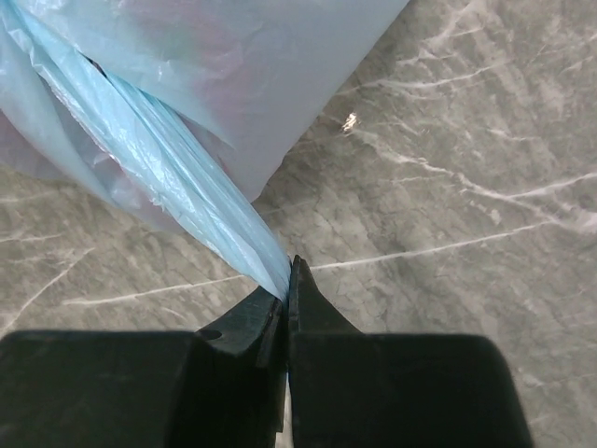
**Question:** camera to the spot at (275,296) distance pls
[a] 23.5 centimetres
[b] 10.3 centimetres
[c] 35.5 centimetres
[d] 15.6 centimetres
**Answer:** [b]

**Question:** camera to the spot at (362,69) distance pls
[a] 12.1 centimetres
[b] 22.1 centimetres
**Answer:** [b]

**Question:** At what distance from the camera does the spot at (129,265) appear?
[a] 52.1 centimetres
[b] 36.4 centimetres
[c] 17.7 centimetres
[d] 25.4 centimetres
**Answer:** [d]

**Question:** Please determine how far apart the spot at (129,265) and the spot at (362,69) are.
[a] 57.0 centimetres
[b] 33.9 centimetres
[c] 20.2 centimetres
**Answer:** [c]

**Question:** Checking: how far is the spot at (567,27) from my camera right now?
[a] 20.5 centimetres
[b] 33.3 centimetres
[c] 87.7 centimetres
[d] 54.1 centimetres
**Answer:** [a]

